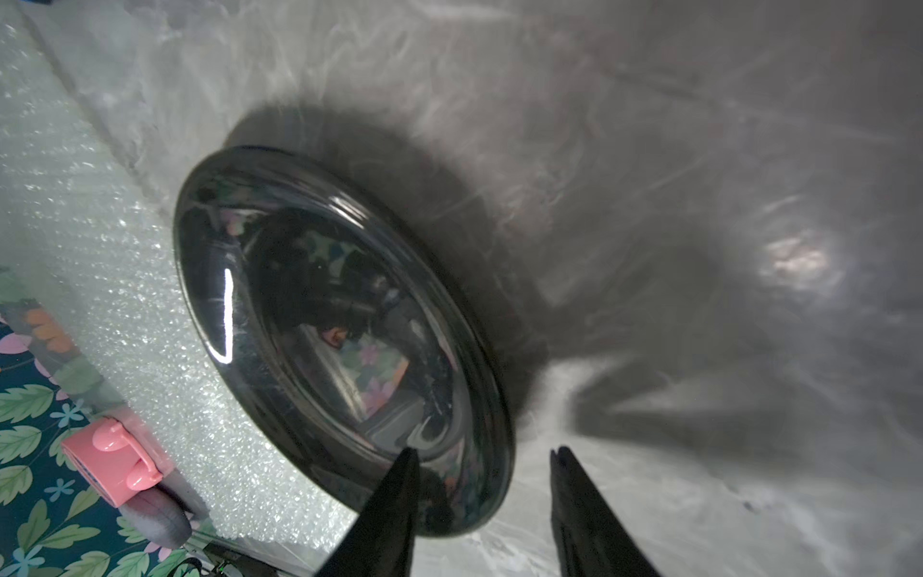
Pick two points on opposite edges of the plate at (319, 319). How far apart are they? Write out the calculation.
Actual size: about 15.3 cm
Opposite edges: (215, 153), (470, 531)
Size in the image = sqrt((470 - 215)^2 + (531 - 153)^2) = 456 px
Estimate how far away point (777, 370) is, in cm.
7.3
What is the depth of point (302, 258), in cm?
12.0
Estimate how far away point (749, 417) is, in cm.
7.9
